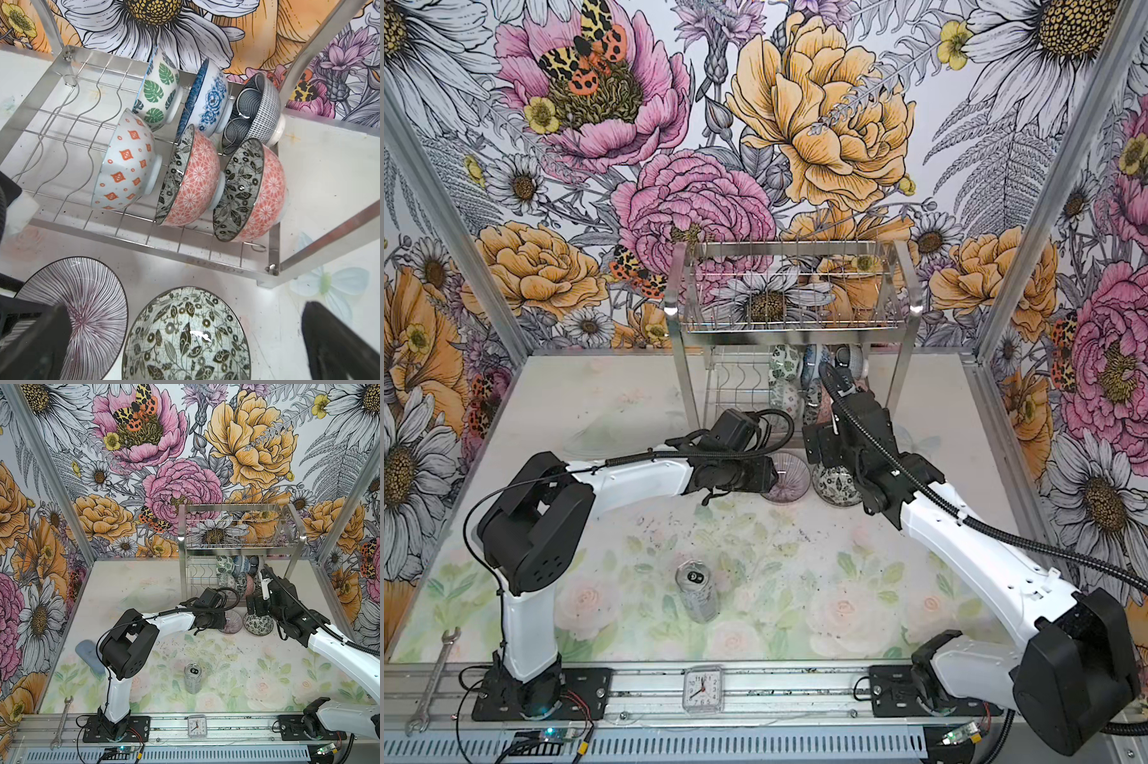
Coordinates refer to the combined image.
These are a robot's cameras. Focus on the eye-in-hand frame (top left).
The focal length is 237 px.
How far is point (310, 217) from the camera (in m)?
0.366
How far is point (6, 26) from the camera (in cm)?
49.2
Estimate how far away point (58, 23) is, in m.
0.464
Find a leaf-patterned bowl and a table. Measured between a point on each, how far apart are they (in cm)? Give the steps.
Leaf-patterned bowl: pixel (176, 344), depth ≈ 24.9 cm
Table: pixel (350, 176), depth ≈ 41.2 cm
Difference across the image ≈ 33.9 cm
Depth difference = 41.2 - 24.9 = 16.3 cm
Straight-line distance = sqrt(difference across the image^2 + depth difference^2) = sqrt(33.9^2 + 16.3^2) = 37.6 cm
